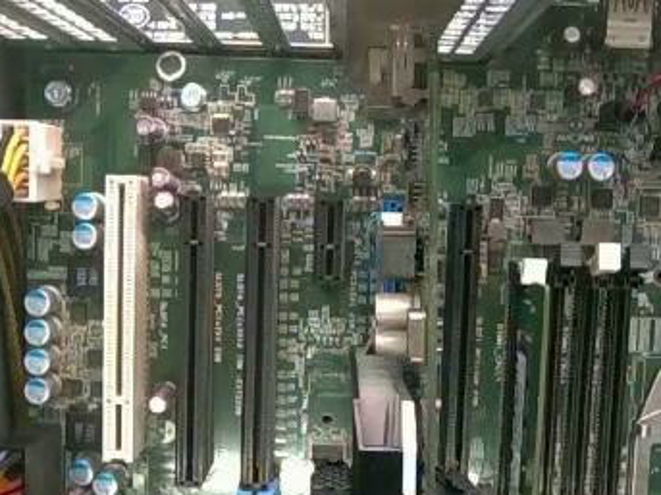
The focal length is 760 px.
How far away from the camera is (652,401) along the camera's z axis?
9.21 inches

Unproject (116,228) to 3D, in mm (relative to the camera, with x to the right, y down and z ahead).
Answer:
(-63, -6, 225)

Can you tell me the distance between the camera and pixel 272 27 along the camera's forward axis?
200 mm

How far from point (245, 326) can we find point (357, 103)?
0.077m

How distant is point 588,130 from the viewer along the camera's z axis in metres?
0.230

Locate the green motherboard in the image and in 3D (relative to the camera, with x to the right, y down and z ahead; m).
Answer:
(546, 164), at (0.066, -0.025, 0.232)

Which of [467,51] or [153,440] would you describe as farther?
[153,440]

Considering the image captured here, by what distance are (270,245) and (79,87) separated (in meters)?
0.076

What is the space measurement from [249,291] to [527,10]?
0.387ft

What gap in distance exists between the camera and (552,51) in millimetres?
229

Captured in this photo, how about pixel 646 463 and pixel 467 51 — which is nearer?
pixel 467 51

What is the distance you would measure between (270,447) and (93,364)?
6.1 cm

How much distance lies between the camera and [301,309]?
237 mm

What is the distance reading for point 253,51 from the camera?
22.9 centimetres

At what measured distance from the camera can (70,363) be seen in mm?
240

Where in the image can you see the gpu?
[382, 457]

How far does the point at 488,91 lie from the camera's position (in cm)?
23.0

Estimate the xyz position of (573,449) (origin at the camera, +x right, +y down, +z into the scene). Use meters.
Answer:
(0.076, 0.064, 0.236)
